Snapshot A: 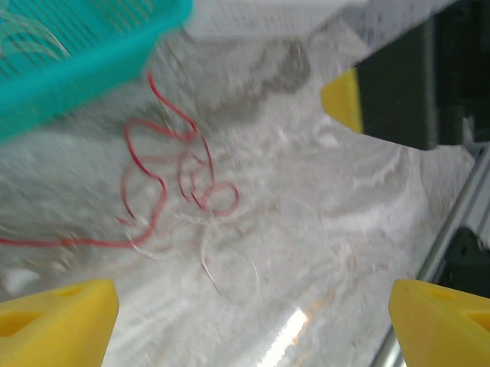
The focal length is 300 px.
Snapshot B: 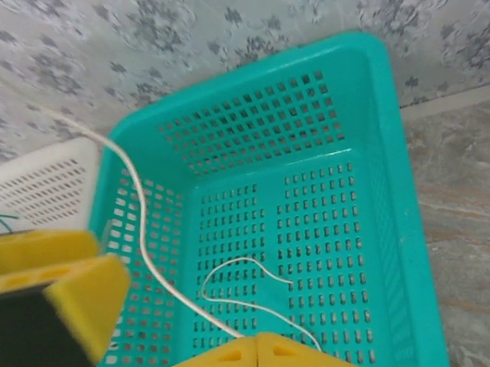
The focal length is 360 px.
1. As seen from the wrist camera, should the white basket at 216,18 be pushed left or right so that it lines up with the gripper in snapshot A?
right
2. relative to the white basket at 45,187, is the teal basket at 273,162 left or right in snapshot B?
right
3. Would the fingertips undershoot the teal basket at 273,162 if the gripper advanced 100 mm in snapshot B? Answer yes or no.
Yes
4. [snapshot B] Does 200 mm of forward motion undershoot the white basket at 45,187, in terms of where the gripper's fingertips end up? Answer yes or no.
Yes
